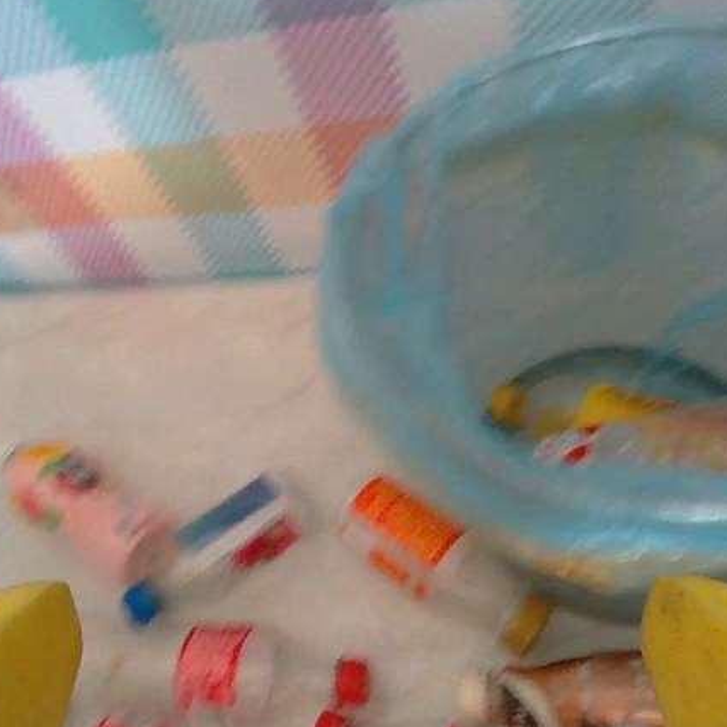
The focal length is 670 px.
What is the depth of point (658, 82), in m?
0.35
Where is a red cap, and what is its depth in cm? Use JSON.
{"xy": [353, 669], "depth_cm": 43.4}
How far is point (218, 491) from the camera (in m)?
0.59
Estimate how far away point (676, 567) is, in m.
0.24
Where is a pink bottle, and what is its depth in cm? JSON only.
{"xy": [58, 491], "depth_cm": 55.8}
